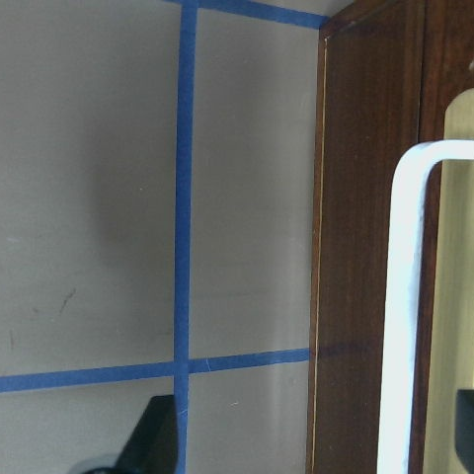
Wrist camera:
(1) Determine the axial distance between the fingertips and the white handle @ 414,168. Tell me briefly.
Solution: 2.1cm ahead.
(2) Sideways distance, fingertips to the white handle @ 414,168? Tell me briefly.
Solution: 4.0cm right or so.
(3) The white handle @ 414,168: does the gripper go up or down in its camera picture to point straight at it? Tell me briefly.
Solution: Should be up.
